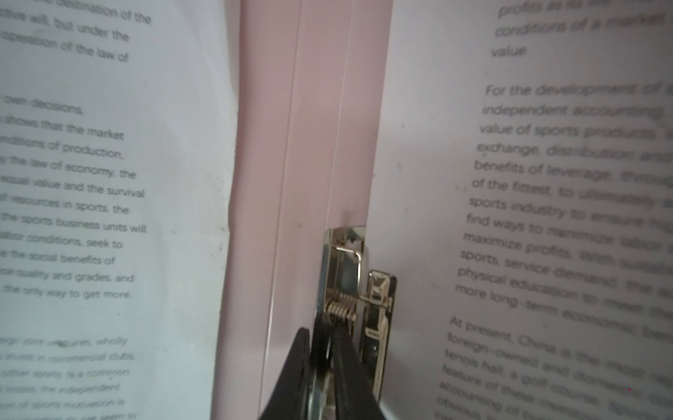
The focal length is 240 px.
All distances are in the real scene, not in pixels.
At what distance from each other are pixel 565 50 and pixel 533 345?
0.281 feet

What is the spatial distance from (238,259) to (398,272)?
6.9 centimetres

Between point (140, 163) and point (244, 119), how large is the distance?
46mm

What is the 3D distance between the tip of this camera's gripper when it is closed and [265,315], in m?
0.03

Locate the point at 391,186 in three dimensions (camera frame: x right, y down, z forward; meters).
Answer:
(0.027, -0.007, 0.089)

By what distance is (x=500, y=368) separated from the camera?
3.11 inches

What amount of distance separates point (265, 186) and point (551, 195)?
10.0cm

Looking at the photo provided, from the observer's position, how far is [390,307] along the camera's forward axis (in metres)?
0.09

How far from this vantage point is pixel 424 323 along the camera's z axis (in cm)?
8.4

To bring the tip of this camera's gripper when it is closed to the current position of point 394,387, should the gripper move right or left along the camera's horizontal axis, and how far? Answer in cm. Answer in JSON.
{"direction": "right", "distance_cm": 2.9}

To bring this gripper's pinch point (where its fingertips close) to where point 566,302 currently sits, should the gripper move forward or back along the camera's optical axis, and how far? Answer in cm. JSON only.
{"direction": "back", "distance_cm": 2.2}

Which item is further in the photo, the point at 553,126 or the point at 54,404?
the point at 54,404

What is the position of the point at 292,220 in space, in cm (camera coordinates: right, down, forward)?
(-1.2, 0.6, 10.4)

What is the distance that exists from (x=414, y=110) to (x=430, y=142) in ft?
0.04

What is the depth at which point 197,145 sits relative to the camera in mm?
100

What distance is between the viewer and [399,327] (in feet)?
0.29

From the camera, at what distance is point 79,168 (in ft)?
0.31

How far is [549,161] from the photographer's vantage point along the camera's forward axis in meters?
0.07

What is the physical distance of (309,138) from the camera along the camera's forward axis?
99mm

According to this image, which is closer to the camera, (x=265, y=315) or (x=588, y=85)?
(x=588, y=85)

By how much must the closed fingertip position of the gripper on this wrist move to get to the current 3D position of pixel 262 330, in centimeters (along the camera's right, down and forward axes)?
(-2.6, 0.5, 1.7)

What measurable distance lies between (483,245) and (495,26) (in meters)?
0.07

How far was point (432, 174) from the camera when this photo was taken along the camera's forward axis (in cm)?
8.5

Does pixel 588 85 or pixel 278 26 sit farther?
pixel 278 26

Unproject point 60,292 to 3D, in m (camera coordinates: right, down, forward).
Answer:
(-0.109, 0.034, 0.099)
